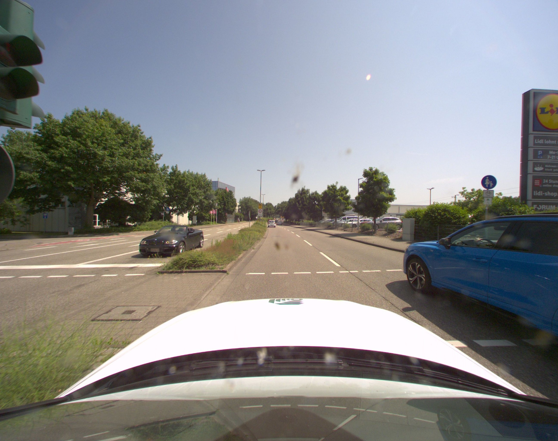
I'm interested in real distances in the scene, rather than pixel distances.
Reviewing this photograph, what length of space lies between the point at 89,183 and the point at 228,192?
1928 inches

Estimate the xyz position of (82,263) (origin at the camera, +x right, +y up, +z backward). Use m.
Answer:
(-7.30, -1.60, -7.62)

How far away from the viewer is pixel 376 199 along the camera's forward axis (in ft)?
63.3

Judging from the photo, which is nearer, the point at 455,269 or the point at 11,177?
the point at 455,269

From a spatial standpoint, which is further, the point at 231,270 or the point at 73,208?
the point at 73,208

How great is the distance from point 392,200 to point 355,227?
906cm

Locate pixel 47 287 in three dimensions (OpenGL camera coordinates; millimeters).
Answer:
(-5565, -1586, -4925)

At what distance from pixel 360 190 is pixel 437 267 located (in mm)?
17428

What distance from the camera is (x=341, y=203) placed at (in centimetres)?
3151

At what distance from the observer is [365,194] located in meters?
19.2

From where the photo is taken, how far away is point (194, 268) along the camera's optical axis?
20.3 feet

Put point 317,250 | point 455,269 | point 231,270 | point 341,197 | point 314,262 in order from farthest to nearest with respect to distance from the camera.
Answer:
1. point 341,197
2. point 317,250
3. point 314,262
4. point 231,270
5. point 455,269

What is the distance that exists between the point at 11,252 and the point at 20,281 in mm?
9018

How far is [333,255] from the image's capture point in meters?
9.02

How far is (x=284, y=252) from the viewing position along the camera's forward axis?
1005 cm

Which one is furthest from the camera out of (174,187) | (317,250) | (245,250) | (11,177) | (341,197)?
(174,187)

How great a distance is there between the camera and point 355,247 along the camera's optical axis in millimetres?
11399

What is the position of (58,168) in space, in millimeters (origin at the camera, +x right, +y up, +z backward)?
(-22323, 4946, -20760)

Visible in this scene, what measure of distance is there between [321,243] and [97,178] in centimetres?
2540

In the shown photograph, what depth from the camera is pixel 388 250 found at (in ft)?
33.9

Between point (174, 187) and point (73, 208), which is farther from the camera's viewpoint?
point (174, 187)

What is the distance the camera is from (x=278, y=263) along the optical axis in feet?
24.7

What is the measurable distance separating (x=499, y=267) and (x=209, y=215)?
71245 millimetres
